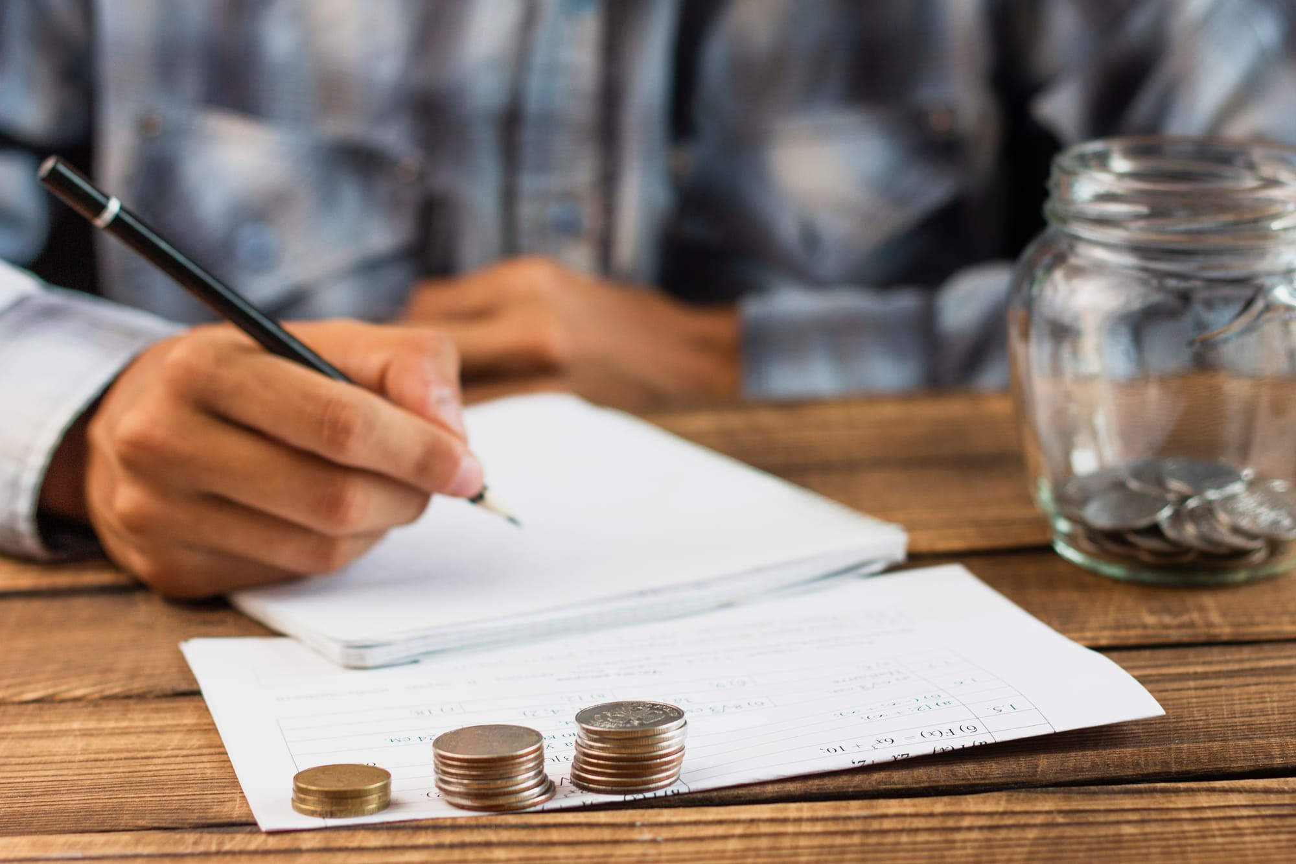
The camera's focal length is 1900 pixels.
less depth (the white notebook near column 573, row 540 vs the printed worksheet near column 702, row 667):
the printed worksheet
less depth (the spot at column 158, row 492 vs the spot at column 549, row 712):
the spot at column 549, row 712
the black pen near column 193, row 277 depth (from camera):
0.447 meters
range to the spot at column 407, row 443:
0.446 meters
camera depth of the spot at column 1239, row 699:
0.404 meters
line length the black pen near column 193, row 277 to the printed worksheet near column 702, row 667:
0.150 meters
distance from the spot at column 158, row 492 to the white notebook near column 573, row 540:
0.105 meters
